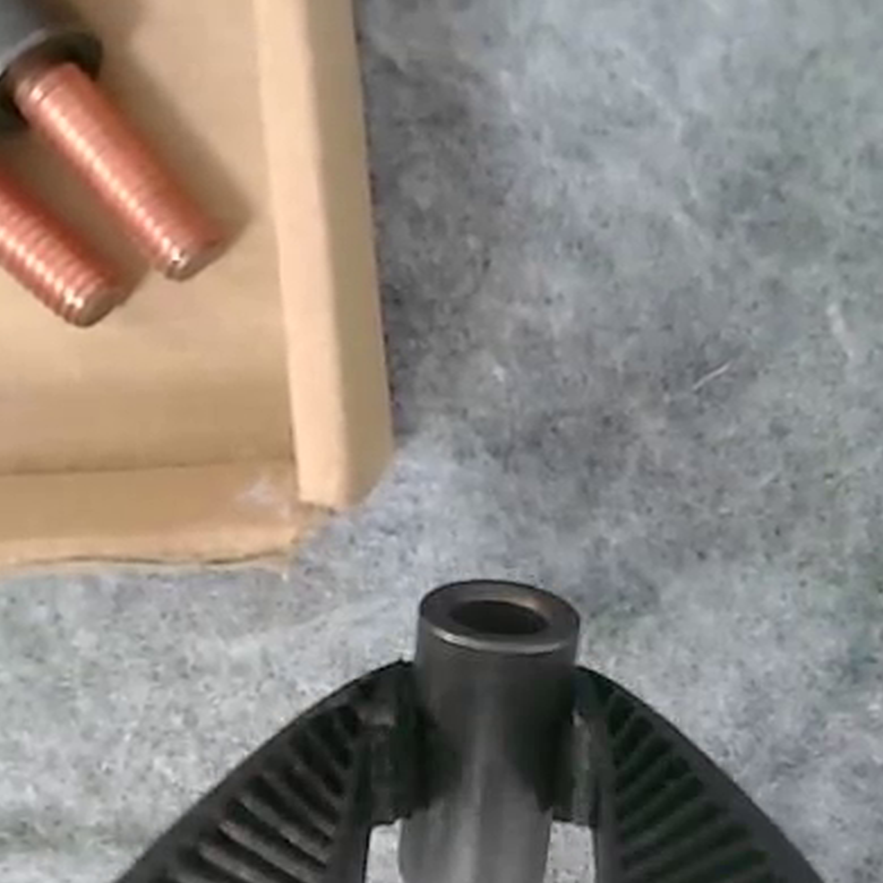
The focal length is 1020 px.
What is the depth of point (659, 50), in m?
0.14
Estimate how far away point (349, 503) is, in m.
0.12
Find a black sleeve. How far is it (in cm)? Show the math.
Position in the image: (490, 725)
Opposite edges: (425, 741), (576, 752)
Span in the image = √((576 - 425)² + (752 - 741)²) = 151 px
Actual span ≈ 1.8 cm
Depth = focal length × actual span / span in the image = 1020 × 1.8 / 151 = 12.2 cm
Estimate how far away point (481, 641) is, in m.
0.11
